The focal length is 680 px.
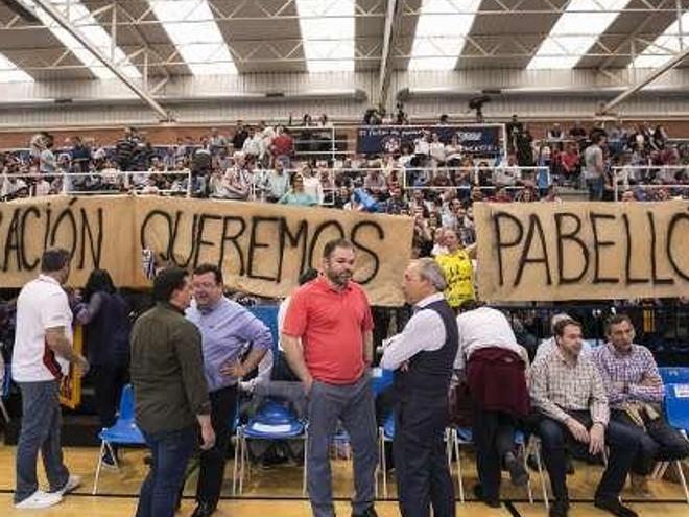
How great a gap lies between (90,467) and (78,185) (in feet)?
32.1

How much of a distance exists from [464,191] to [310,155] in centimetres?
538

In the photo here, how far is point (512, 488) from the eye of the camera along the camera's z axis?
19.8 feet

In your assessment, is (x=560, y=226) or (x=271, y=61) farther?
(x=271, y=61)

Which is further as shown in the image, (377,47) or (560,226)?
(377,47)

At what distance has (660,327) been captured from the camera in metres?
8.56

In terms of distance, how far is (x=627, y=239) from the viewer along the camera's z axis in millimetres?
7193

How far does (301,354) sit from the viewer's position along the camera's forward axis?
4.38 meters

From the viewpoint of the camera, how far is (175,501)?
4.12m

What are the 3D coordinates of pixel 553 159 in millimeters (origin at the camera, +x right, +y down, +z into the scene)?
(5228, -2484, 17407)

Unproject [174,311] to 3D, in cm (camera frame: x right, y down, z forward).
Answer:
(-102, 32, 408)

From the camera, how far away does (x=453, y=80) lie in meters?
24.2

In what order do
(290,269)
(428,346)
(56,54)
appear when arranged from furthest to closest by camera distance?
1. (56,54)
2. (290,269)
3. (428,346)

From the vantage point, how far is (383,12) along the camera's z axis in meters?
18.9

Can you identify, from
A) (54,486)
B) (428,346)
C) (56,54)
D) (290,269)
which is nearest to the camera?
(428,346)

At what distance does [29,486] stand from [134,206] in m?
3.03

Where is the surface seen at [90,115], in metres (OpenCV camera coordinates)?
(-9.31, -5.24, 24.56)

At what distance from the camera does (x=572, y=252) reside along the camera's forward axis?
7.14 metres

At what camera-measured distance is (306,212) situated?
720 centimetres

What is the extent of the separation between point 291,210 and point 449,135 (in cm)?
1125

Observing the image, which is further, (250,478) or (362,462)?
(250,478)

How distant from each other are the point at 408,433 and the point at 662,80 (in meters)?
24.0

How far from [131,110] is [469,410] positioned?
72.4 ft
